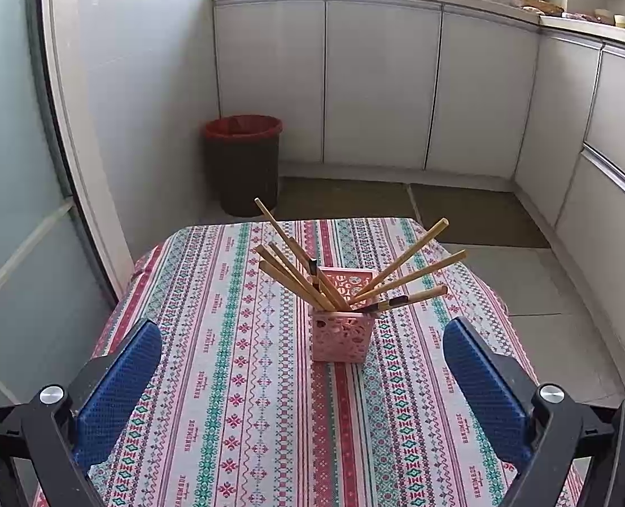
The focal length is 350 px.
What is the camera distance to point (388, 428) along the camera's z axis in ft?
1.160

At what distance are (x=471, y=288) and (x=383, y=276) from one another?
25.2 cm

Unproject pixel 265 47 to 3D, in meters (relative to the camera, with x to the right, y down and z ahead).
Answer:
(-0.163, -0.711, 1.048)

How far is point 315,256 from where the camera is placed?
588mm

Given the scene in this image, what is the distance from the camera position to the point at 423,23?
0.944 metres

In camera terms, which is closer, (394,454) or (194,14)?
(394,454)

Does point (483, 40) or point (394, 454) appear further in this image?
point (483, 40)

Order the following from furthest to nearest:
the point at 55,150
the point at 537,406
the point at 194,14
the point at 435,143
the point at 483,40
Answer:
the point at 435,143 > the point at 483,40 > the point at 194,14 > the point at 55,150 > the point at 537,406

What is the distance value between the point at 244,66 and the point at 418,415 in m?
1.184

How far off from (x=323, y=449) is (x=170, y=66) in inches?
36.81

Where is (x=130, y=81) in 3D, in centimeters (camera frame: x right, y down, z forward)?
(-40.3, -37.4, 62.4)

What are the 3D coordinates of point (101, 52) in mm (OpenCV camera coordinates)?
(-411, -382, 499)

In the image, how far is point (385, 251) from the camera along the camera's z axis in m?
0.601

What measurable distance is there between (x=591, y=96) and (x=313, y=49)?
924 mm

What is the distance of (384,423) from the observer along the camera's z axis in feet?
1.180

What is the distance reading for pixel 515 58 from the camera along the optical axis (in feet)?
3.147

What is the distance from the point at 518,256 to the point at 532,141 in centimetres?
46.6

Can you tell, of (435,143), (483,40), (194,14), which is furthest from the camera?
(435,143)

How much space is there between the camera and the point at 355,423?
36.1 centimetres

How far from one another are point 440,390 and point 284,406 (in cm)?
19.1

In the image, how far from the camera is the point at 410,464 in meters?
0.315

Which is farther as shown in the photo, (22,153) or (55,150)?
(55,150)

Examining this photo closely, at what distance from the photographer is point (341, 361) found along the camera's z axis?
0.431m
